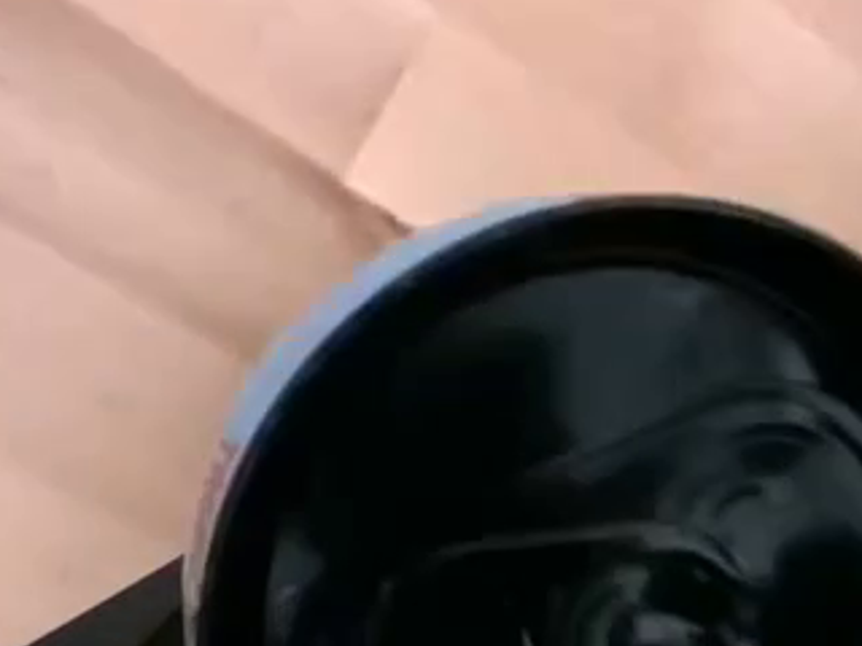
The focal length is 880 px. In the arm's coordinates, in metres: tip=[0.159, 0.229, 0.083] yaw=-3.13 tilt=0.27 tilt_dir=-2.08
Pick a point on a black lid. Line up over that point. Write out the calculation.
Black lid: at (612, 585)
Where the gripper would land: (479, 576)
Gap right in the picture ≈ 0.007 m
Gap up in the picture ≈ 0.007 m
Picture right, in the arm's axes = (cos(yaw), sin(yaw)) = (cos(-3.13), sin(-3.13)) = (-1.000, -0.012)
Picture up, in the arm's axes = (-sin(yaw), cos(yaw)) = (0.012, -1.000)
Move = gap right × picture right + gap up × picture up = 0.007 × (-1.000, -0.012) + 0.007 × (0.012, -1.000) = (-0.007, -0.007) m
Target = tip + move = (0.159, 0.229) + (-0.007, -0.007) = (0.152, 0.222) m
Distance to move = √((-0.007)² + (-0.007)²) = 0.010 m
Lined up to begin with (within 0.02 m)? 0.010 < 0.02, so yes
